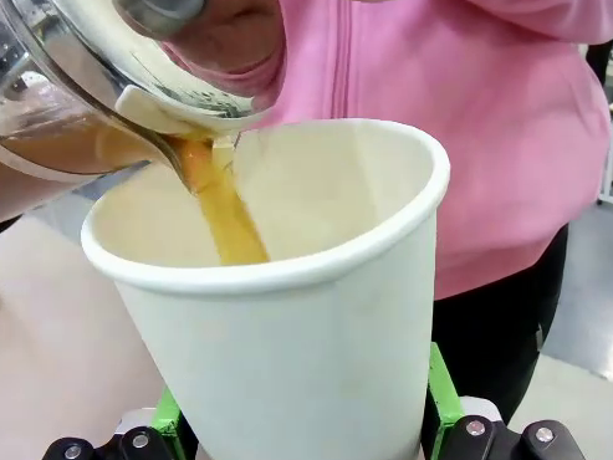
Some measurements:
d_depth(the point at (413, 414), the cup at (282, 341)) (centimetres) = 2.9
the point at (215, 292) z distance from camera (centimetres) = 6.3
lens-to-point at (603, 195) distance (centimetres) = 234.0
